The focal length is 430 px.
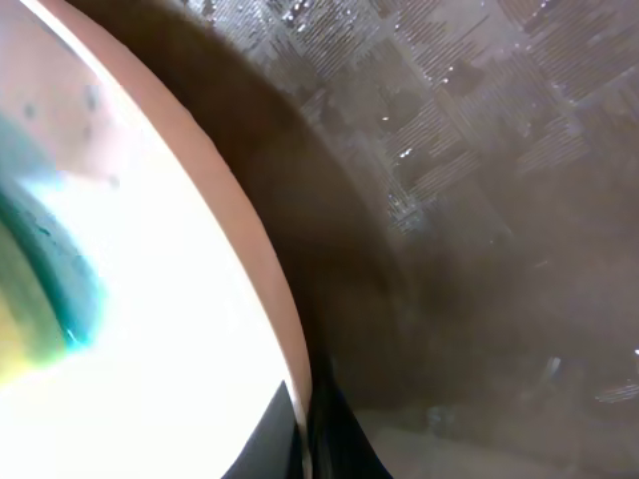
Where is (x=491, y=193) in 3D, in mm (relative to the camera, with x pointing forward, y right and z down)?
(65, 26, -7)

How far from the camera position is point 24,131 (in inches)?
3.93

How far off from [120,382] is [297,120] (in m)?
0.096

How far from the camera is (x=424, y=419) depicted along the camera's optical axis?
0.286 ft

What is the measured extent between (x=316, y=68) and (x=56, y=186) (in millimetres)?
74

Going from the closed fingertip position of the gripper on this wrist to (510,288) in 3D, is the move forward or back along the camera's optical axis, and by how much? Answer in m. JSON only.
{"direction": "back", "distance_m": 0.025}

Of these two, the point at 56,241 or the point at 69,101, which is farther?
the point at 56,241

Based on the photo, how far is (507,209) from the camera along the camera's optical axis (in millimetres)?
65

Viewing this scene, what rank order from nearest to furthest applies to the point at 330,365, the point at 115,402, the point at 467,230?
the point at 467,230, the point at 330,365, the point at 115,402

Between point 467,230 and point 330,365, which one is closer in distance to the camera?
point 467,230

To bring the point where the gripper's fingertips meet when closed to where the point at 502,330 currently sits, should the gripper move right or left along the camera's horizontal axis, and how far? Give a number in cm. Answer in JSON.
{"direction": "right", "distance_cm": 3.3}

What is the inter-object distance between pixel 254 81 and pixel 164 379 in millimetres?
83

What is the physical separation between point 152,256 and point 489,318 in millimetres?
71

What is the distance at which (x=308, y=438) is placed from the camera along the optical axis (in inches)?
2.95

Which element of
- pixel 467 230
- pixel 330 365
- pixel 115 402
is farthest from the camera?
pixel 115 402

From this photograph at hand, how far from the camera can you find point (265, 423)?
0.070 meters

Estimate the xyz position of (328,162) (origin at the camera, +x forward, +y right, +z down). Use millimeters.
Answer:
(75, 1, -13)

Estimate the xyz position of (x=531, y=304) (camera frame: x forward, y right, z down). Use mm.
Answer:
(69, 34, 10)

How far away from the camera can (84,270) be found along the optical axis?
0.366 ft

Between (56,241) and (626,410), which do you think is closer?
(626,410)

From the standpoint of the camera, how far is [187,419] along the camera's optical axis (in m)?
0.117

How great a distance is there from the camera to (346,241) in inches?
3.11

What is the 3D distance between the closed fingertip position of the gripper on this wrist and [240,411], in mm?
21

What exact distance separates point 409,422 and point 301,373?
0.090 feet

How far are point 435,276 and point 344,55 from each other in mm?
39

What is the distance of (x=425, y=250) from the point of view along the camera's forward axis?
7.3 cm

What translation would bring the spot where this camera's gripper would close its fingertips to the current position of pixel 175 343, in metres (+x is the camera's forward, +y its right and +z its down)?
(0.012, -0.033, -0.008)
